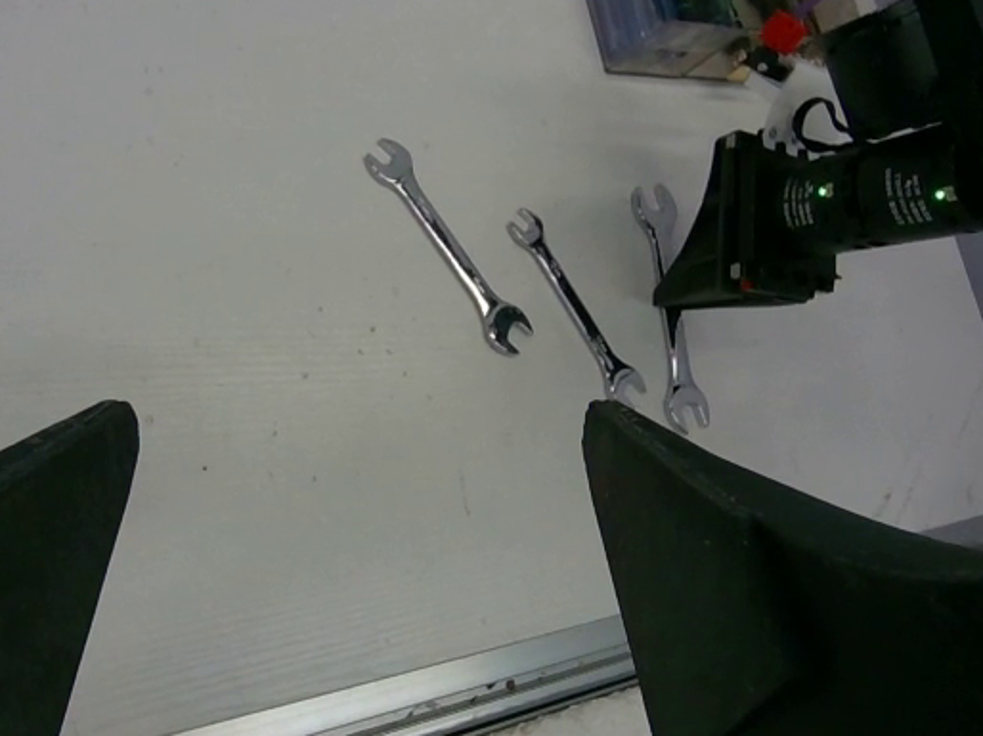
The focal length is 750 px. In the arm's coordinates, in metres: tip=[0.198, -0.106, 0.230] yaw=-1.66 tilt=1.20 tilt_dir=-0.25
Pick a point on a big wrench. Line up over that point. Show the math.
Big wrench: at (500, 318)
Where the gripper would land: (192, 494)
Error right in the picture ~ 0.175 m
Error up in the picture ~ 0.107 m
Picture right, in the arm's axes = (cos(yaw), sin(yaw)) = (cos(-1.66), sin(-1.66)) = (-0.089, -0.996)
Picture up, in the arm's axes = (-sin(yaw), cos(yaw)) = (0.996, -0.089)
Move = error right * picture right + error up * picture up = 0.175 * (-0.089, -0.996) + 0.107 * (0.996, -0.089) = (0.091, -0.184) m
Target = tip + move = (0.198, -0.106) + (0.091, -0.184) = (0.289, -0.290) m
Distance to move = sqrt(0.091**2 + (-0.184)**2) = 0.205 m
Already lined up (within 0.02 m)? 0.205 >= 0.02, so no
